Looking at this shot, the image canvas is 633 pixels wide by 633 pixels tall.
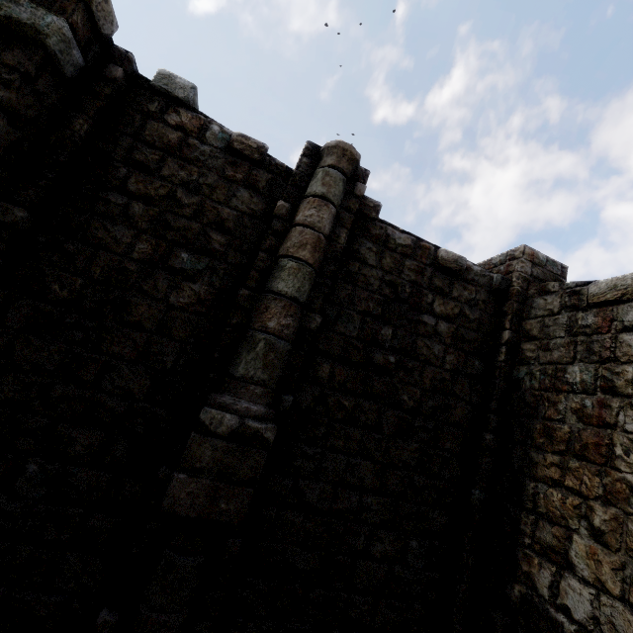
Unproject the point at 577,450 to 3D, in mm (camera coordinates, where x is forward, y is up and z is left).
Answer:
(4562, -1932, -3757)

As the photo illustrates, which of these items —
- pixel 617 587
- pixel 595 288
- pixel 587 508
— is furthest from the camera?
pixel 595 288

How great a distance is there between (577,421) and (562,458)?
59cm

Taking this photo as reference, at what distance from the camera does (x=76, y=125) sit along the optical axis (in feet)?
15.0

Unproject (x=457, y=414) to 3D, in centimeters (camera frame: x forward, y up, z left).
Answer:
(593, -184, -264)

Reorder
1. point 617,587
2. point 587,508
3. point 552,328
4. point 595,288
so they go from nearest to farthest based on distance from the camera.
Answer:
point 617,587 → point 587,508 → point 595,288 → point 552,328

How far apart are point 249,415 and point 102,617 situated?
2.80 m

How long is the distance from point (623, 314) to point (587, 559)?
133 inches

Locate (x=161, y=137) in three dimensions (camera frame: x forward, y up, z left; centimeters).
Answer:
(520, 293, 254)

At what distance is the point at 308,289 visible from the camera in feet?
16.3

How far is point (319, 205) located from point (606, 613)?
6.39 meters

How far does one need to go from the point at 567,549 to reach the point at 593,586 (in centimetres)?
41

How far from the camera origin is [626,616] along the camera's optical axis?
11.5ft

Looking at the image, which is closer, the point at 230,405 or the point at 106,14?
the point at 230,405

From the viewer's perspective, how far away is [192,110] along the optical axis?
5.44 metres

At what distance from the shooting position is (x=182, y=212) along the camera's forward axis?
5098 millimetres

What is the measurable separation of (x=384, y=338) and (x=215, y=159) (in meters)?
4.30

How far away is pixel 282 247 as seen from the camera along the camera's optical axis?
5086 millimetres

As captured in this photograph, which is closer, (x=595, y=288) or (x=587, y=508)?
(x=587, y=508)

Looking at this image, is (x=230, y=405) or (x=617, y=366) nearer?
(x=230, y=405)

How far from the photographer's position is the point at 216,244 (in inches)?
204

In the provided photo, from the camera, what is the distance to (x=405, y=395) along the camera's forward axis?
570 cm

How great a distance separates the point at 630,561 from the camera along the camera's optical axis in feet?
11.9
